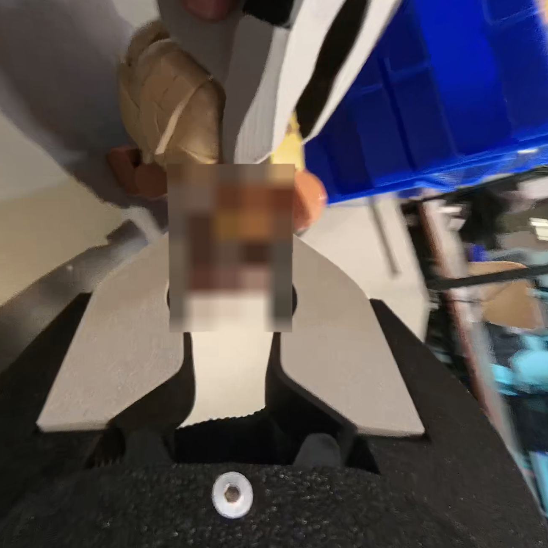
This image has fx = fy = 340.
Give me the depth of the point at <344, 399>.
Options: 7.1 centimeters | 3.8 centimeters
7.1 centimeters
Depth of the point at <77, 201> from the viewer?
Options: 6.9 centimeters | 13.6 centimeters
13.6 centimeters
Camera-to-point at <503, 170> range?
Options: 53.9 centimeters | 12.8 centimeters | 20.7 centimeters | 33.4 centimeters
33.4 centimeters
